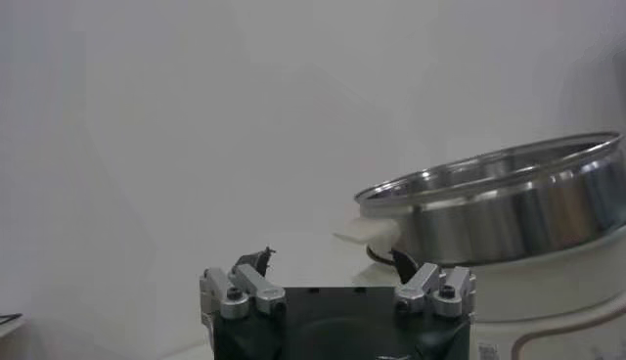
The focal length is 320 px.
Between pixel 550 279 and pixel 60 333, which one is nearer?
pixel 550 279

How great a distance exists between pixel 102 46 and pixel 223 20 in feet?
0.675

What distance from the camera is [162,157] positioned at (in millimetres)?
575

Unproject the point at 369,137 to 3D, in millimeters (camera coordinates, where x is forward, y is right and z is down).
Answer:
(684, 116, -93)

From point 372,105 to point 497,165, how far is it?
0.282 m

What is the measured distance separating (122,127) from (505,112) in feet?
2.675

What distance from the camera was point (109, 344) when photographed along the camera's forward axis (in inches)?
23.29

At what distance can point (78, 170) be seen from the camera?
0.543 metres

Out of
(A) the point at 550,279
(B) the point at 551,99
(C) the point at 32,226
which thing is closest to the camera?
(A) the point at 550,279

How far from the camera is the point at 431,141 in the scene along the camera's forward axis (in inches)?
28.32

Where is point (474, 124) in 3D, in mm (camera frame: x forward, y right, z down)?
(743, 372, -131)

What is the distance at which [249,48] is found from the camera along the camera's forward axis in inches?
23.25

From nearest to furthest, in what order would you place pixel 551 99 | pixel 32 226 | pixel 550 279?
pixel 550 279, pixel 32 226, pixel 551 99

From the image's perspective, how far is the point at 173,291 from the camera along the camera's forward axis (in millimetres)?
611

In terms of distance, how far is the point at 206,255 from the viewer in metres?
0.621

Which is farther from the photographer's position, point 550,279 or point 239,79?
point 239,79

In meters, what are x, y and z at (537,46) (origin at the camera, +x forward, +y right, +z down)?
(0.779, 0.545, -0.329)

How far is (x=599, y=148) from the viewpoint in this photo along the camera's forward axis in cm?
26.7

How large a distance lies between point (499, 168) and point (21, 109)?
2.495 ft

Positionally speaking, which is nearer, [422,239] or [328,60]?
[422,239]

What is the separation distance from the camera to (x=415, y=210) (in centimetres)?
30.1

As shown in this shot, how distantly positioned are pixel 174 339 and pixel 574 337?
24.75 inches

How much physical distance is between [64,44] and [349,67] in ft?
1.638
